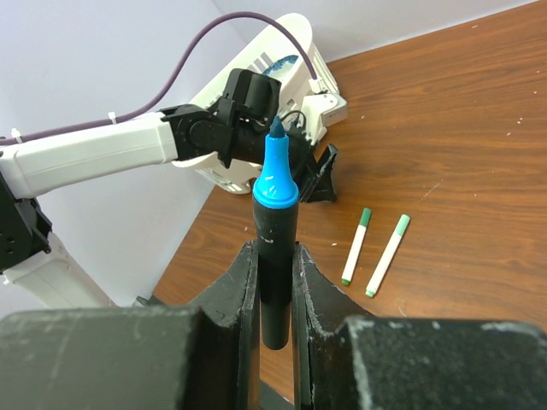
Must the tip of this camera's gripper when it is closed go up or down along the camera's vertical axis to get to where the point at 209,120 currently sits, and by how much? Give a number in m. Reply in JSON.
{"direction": "up", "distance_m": 0.130}

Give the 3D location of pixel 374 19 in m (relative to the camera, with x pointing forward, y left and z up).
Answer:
(0.693, -0.197, 0.398)

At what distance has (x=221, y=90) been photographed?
2.771 feet

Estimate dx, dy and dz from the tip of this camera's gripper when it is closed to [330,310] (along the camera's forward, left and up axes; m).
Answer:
(-0.073, -0.013, -0.005)

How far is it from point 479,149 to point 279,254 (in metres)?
0.438

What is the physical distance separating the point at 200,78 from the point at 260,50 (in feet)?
0.575

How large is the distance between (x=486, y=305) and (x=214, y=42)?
85.9 centimetres

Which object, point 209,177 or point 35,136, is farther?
point 209,177

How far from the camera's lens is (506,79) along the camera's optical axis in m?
0.484

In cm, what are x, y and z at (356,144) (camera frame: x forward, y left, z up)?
(61.8, -14.1, 12.0)

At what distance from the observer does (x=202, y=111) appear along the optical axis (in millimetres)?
411

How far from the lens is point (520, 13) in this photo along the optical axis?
534 millimetres

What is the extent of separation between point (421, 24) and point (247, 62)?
39.6 centimetres

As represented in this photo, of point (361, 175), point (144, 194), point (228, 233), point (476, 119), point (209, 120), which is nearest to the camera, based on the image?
point (209, 120)

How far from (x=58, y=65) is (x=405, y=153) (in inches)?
27.15

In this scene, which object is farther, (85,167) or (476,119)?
(476,119)

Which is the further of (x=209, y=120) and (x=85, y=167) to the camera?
(x=209, y=120)

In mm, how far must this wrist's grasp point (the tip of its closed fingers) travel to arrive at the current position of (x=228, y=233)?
594

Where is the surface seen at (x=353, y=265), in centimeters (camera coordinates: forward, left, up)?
(47.9, -10.4, -7.8)

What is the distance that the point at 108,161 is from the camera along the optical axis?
38.6 centimetres

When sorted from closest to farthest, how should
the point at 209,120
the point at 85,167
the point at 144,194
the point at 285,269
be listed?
the point at 285,269 < the point at 85,167 < the point at 209,120 < the point at 144,194

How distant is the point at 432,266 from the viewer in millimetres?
412

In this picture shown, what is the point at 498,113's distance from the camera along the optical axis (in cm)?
46.3

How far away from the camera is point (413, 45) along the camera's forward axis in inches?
26.24

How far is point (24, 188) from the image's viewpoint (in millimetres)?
354

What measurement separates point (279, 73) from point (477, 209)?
0.522m

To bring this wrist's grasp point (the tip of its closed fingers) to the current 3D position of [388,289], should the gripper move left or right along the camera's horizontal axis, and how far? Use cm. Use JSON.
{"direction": "right", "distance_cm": 14.1}
